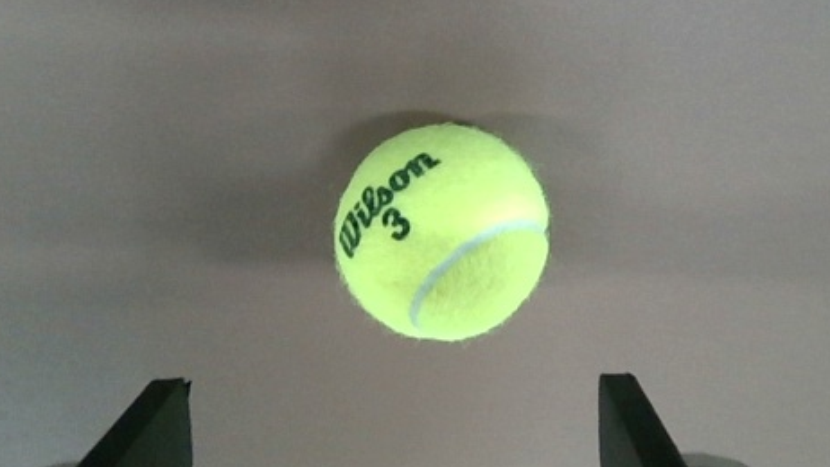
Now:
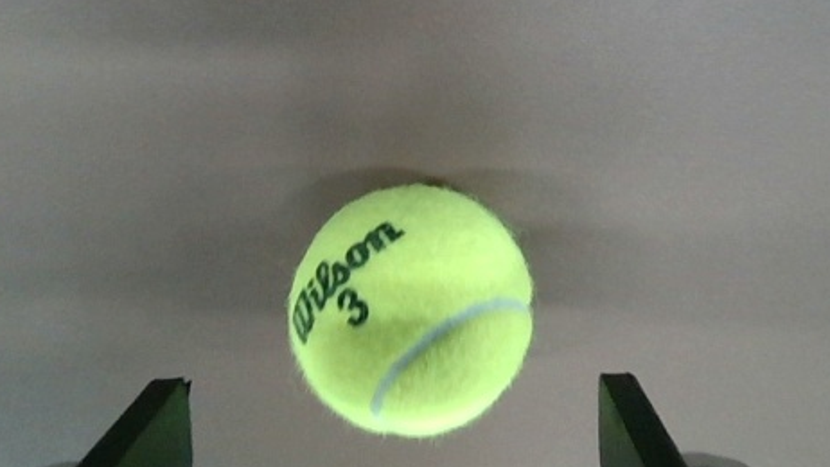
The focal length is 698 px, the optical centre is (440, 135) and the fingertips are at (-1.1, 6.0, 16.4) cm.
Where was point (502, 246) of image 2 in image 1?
[523, 176]
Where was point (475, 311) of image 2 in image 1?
[501, 229]
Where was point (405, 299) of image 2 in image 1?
[442, 217]
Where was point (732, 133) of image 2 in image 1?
[729, 85]
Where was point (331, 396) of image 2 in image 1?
[374, 302]
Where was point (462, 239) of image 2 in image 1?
[490, 168]
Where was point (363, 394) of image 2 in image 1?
[403, 299]
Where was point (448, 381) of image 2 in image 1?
[477, 288]
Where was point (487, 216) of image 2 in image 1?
[510, 151]
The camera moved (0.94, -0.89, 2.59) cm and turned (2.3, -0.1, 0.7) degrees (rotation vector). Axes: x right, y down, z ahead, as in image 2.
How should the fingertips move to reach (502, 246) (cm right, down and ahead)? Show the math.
Same point in image 1: (523, 176)
Lens distortion: small
With the camera's turn undone = (523, 176) rotated by (-2.3, 0.1, -0.7) degrees = (525, 203)
Disparity in y = 203 - 246 = -43 px
Pixels from centre = 203 - 135 = 68 px
Depth = (focal length * move down - pixels from centre * move ahead) / disparity = (698 * (-0.89) - 68 * 2.59) / (-43) = (-621.22 - 176.12) / (-43) = -797.34 / (-43) = 18.5 cm
Right of the camera = (x - centre x) * depth / focal length = (502 - 440) * 18.5 / 698 = 1.6 cm
Down from the camera = (y - centre y) * depth / focal length = (246 - 135) * 18.5 / 698 = 2.9 cm
Offset = (right, down, depth) - fingertips = (1.6, 2.9, 18.5) - (-1.1, 6.0, 16.4) = (2.7, -3.1, 2.1) cm
Between the fingers? no
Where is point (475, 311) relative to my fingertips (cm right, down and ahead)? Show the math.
Same point in image 1: (501, 229)
Lens distortion: small
With the camera's turn undone = (501, 229) rotated by (-2.3, 0.1, -0.7) degrees = (504, 257)
Disparity in y = 257 - 311 = -54 px
Pixels from centre = 257 - 135 = 122 px
Depth = (focal length * move down - pixels from centre * move ahead) / disparity = (698 * (-0.89) - 122 * 2.59) / (-54) = (-621.22 - 315.98) / (-54) = -937.2 / (-54) = 17.4 cm
Right of the camera = (x - centre x) * depth / focal length = (475 - 440) * 17.4 / 698 = 0.9 cm
Down from the camera = (y - centre y) * depth / focal length = (311 - 135) * 17.4 / 698 = 4.4 cm
Offset = (right, down, depth) - fingertips = (0.9, 4.4, 17.4) - (-1.1, 6.0, 16.4) = (2.0, -1.6, 1.0) cm
Between the fingers? maybe
